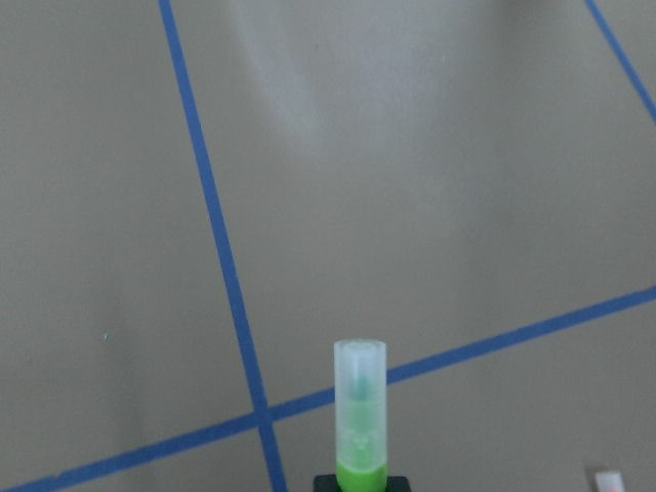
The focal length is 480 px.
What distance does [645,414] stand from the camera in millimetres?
342

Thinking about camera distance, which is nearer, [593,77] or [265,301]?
[265,301]

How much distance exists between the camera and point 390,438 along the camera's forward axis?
12.79 inches

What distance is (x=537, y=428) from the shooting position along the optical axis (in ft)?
1.094

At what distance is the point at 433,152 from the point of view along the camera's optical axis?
0.400 m

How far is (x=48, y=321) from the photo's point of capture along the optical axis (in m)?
0.334

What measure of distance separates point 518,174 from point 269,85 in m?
0.224

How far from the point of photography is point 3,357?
32.4 cm

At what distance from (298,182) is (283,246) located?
55mm

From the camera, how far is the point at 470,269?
0.369 meters

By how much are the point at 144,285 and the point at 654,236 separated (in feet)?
1.332

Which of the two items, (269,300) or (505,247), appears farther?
(505,247)

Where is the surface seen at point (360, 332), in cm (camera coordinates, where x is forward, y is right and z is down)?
(34.7, 2.3, 6.2)

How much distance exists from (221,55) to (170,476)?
0.334 metres

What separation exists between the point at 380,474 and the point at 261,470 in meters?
0.196

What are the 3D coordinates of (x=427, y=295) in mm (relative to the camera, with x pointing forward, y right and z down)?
(359, 75, 36)

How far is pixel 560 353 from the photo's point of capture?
0.352m

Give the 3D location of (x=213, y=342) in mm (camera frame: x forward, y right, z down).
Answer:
(337, -81, 67)

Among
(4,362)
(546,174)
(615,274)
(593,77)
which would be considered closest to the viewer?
(4,362)

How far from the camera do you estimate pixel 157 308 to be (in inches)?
13.46

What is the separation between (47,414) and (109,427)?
0.138 feet

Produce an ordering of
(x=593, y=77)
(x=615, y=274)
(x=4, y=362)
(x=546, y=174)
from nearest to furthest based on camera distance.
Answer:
(x=4, y=362) → (x=615, y=274) → (x=546, y=174) → (x=593, y=77)
